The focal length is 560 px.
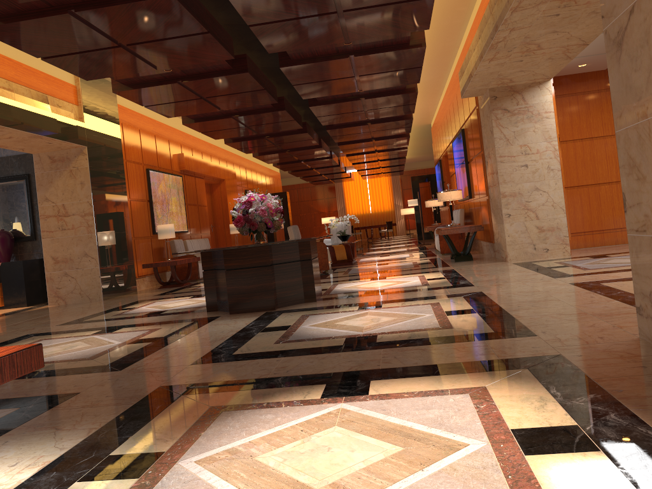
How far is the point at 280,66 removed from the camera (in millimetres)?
8395

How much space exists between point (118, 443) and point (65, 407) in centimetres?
86

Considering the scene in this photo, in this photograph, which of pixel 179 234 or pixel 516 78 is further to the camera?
pixel 179 234

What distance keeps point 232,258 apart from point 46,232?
18.1ft

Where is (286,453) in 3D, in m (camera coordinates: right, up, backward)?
(-0.15, -0.87, -2.12)

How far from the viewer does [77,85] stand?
10.00 meters

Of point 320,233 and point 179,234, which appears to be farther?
point 320,233

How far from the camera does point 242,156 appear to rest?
2096 centimetres

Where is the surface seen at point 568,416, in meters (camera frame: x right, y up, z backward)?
(0.93, -0.75, -2.17)

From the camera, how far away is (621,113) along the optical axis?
3164 millimetres

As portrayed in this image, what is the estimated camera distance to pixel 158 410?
2856 millimetres

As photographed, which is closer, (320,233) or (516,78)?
(516,78)

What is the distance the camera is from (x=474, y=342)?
3.57 meters

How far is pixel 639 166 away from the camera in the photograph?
301 cm

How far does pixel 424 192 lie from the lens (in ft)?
109

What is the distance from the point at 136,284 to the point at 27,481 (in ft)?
31.2

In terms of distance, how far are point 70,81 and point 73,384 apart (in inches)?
303

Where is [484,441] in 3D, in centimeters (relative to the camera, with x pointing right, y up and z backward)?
(57, -79, -202)

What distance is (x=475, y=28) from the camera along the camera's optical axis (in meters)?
9.29

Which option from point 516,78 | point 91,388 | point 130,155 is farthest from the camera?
point 130,155

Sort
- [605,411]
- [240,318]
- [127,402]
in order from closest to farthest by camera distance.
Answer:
[605,411] < [127,402] < [240,318]

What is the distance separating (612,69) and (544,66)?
5.00 meters

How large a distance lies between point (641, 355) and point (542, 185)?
20.5 feet
